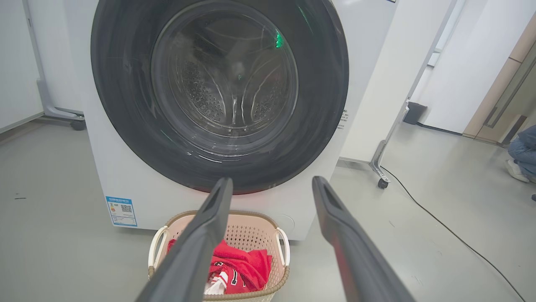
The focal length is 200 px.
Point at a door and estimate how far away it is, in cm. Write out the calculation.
Position in the image: (326, 105)
Edges: (99, 97), (346, 97)
Size in pixels = 346 - 99 = 247 px
True size: about 45.5 cm
Distance = focal length * true size / size in pixels = 200 * 45.5 / 247 = 36.8 cm
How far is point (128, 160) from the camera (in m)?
0.472
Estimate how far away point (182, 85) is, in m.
0.433
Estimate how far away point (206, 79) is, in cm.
43.7
